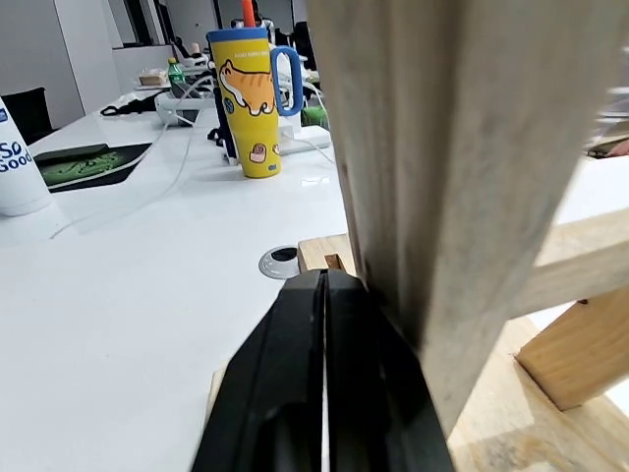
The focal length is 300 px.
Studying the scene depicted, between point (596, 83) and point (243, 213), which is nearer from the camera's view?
point (596, 83)

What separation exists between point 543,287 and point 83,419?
0.852ft

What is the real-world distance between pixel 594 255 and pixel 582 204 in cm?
38.4

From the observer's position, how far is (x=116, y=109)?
3.626 ft

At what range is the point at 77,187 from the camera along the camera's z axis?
0.530 m

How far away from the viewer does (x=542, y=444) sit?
0.140 m

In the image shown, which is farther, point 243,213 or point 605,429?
point 243,213

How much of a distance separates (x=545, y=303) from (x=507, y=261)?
0.051 metres

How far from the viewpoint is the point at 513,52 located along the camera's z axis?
0.129ft

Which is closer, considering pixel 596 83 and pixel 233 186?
pixel 596 83

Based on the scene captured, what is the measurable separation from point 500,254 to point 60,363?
298mm

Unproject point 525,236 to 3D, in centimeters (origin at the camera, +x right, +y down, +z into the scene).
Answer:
(4.2, -0.4, 6.1)

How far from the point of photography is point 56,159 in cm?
65.2

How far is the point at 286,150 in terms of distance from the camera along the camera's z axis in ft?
2.010

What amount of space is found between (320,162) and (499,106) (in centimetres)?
55.5

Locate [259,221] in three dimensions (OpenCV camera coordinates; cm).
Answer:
(-8.1, -4.7, 39.1)

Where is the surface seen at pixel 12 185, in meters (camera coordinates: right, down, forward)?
(-0.450, -0.106, 0.429)

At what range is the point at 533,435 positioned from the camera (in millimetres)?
143

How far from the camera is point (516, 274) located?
68mm

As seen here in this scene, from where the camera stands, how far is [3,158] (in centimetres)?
40.8

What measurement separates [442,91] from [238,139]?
500 mm

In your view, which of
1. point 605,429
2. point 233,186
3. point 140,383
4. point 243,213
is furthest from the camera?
point 233,186

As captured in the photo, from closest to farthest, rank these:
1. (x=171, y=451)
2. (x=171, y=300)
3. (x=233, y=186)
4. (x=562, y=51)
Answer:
(x=562, y=51), (x=171, y=451), (x=171, y=300), (x=233, y=186)
